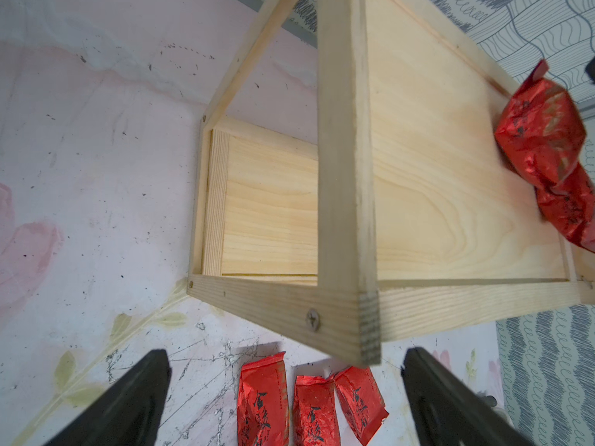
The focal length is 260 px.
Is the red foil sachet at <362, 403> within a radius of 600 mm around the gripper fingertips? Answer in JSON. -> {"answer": true}
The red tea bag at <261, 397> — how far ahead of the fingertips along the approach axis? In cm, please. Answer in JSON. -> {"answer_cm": 9.8}
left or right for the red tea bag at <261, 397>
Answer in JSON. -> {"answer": "left"}
